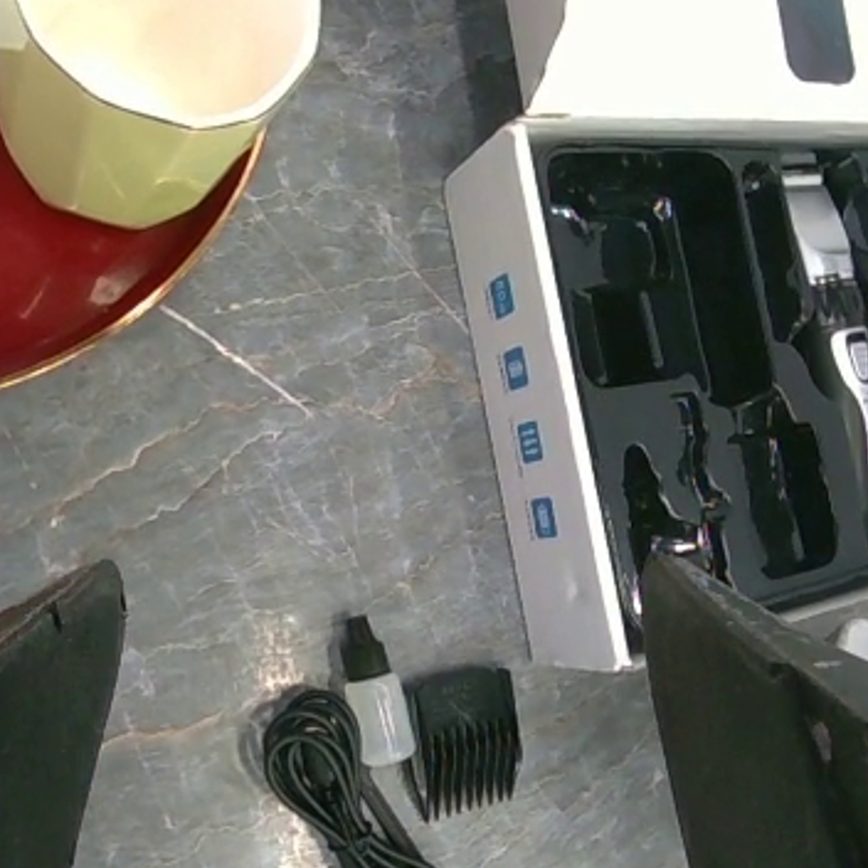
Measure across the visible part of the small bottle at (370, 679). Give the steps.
Actual span: about 5.4 cm
Endpoints: (354, 617), (393, 762)
Apparent span = sqrt((393 - 354)^2 + (762 - 617)^2) = 150 px
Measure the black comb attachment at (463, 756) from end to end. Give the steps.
Actual span: about 5.5 cm
Endpoints: (451, 669), (471, 808)
Apparent span = sqrt((471 - 451)^2 + (808 - 669)^2) = 140 px
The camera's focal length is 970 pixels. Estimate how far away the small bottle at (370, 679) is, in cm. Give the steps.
Depth = focal length * actual span / apparent span = 970 * 5.4 / 150 = 34.9 cm
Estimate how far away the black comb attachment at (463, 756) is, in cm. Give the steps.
Depth = focal length * actual span / apparent span = 970 * 5.5 / 140 = 38.1 cm
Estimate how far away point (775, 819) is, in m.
0.097
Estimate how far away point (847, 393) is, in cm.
42.8
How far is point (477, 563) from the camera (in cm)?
39.7
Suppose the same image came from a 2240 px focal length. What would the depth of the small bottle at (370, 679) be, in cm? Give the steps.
Depth = focal length * actual span / apparent span = 2240 * 5.4 / 150 = 80.6 cm
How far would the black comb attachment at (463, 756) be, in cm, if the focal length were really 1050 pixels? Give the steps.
Depth = focal length * actual span / apparent span = 1050 * 5.5 / 140 = 41.2 cm
